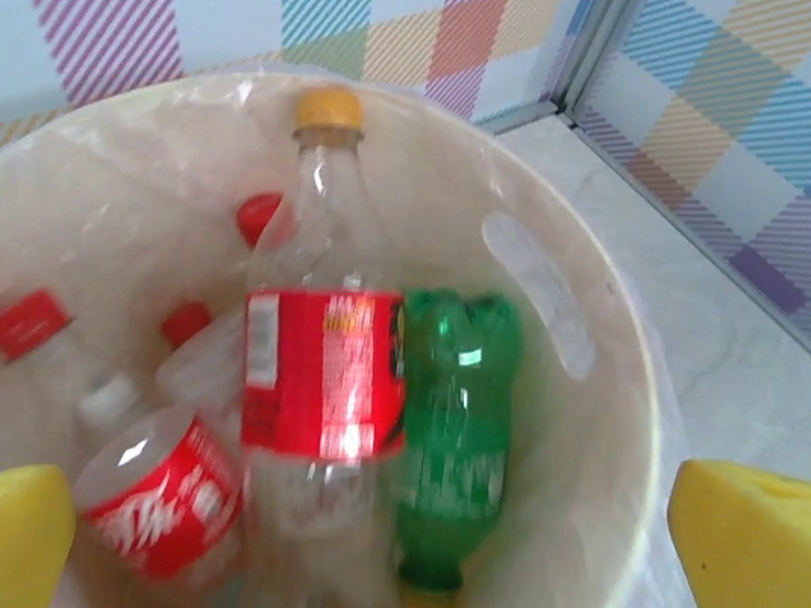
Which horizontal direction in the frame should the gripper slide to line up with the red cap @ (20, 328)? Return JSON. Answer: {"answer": "left"}
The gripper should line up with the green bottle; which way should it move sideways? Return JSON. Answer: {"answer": "right"}
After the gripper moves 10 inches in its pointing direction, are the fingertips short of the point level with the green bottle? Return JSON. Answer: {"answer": false}
